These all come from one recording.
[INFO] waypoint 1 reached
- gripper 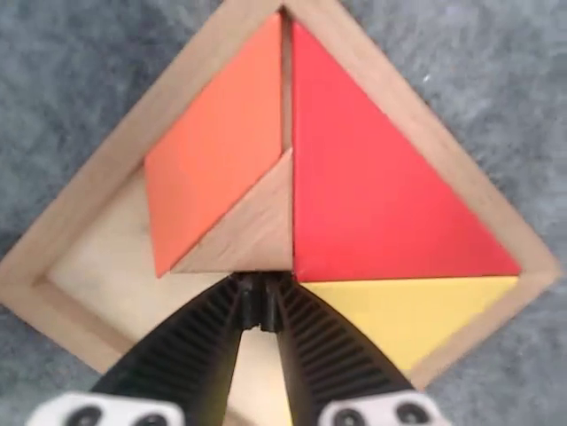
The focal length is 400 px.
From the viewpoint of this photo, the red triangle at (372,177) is 0.110 m away.
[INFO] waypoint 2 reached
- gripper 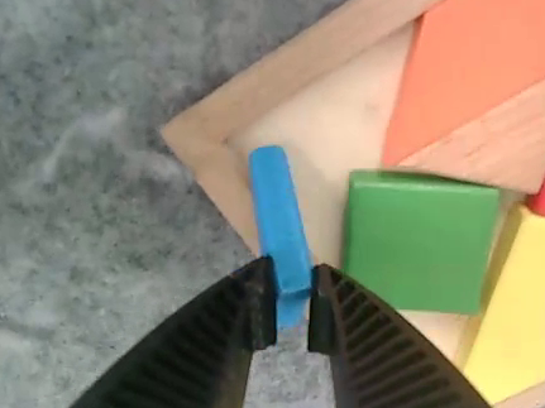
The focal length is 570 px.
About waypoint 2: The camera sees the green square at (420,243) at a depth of 0.135 m.
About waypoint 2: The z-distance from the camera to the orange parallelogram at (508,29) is 0.114 m.
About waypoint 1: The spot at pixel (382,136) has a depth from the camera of 0.107 m.
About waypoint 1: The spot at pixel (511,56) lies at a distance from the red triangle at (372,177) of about 0.052 m.
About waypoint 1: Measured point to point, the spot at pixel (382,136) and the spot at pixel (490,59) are 0.038 m apart.
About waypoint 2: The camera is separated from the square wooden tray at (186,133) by 0.135 m.
